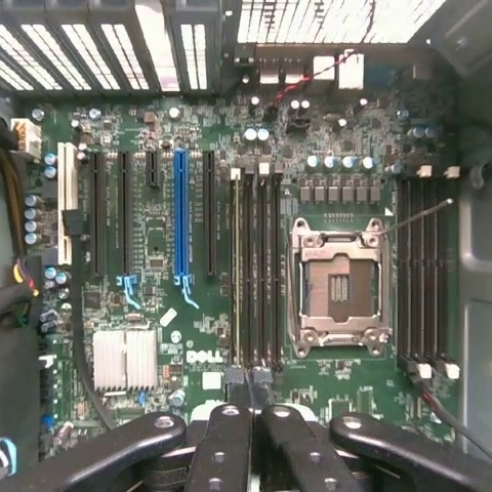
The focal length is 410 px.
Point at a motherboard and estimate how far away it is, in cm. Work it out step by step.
Location: (253, 240)
Edge pixels: (46, 265), (456, 252)
Size in the image = √((456 − 46)² + (265 − 252)²) = 410 px
Real size ≈ 30.2 cm
Distance from the camera = focal length × real size / size in the image = 410 × 30.2 / 410 = 30.2 cm
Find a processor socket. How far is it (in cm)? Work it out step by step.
Location: (338, 279)
Edge pixels: (337, 230), (339, 346)
Size in the image = √((339 − 337)² + (346 − 230)²) = 116 px
Real size ≈ 8.5 cm
Distance from the camera = focal length × real size / size in the image = 410 × 8.5 / 116 = 30.0 cm
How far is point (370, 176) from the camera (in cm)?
29.9
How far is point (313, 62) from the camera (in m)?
0.270
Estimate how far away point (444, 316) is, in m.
0.297
